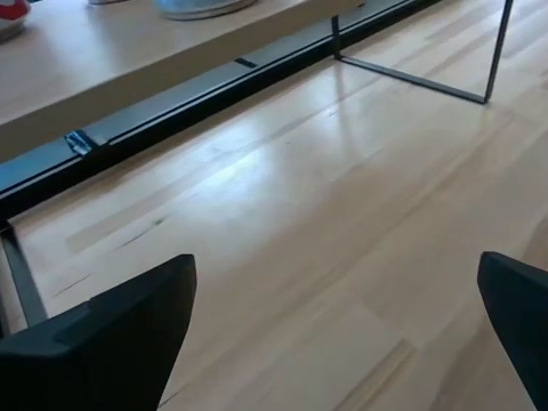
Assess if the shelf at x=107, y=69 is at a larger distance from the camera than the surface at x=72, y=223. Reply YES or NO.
NO.
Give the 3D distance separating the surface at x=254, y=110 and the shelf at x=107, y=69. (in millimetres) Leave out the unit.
272
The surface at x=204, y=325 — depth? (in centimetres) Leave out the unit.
22.5
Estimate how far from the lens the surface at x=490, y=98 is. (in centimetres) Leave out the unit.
34.4
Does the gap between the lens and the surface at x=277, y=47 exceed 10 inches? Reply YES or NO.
YES.
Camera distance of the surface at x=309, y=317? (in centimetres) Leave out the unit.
21.4
